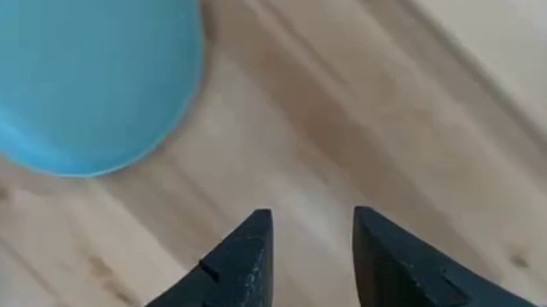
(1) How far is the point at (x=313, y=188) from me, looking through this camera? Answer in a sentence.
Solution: That's 31.3 cm.
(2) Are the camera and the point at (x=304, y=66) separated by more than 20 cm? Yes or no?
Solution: yes
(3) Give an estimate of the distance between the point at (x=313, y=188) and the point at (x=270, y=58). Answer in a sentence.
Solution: I'd say 9.8 cm.
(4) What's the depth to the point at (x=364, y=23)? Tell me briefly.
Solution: Close to 29.8 cm.
